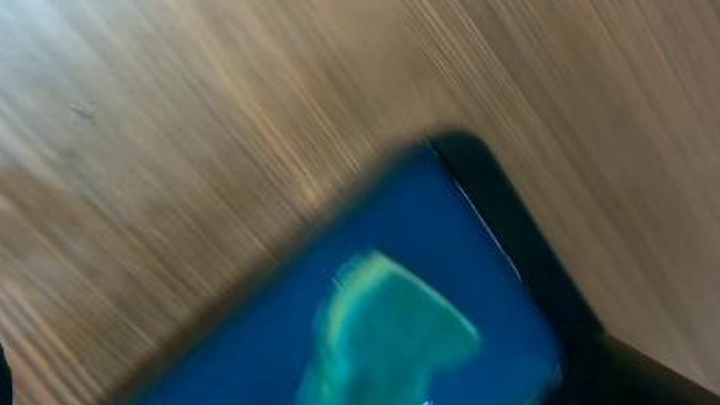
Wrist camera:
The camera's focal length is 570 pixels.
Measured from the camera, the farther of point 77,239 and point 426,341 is point 426,341.
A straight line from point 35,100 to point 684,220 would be 38cm long.
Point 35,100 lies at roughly 22cm from the camera.
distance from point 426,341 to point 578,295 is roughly 8cm
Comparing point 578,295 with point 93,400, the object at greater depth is point 578,295.
